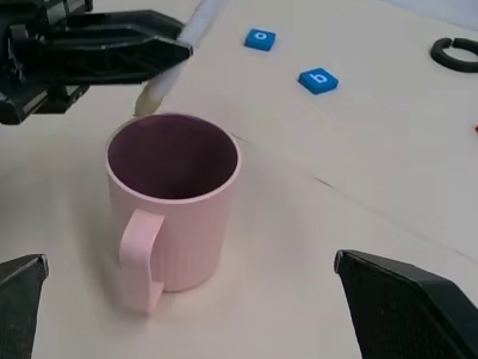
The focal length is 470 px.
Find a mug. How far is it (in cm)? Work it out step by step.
Position in the image: (173, 166)
Edges: (168, 114), (188, 289)
Apparent span = √((188 − 168)² + (289 − 114)²) = 176 px
True span ≈ 11.2 cm
Depth = focal length × true span / apparent span = 470 × 11.2 / 176 = 29.9 cm
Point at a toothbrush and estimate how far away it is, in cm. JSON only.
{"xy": [199, 26], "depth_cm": 22.3}
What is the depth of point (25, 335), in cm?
8.9
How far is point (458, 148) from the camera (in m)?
0.428
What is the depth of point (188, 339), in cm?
29.8
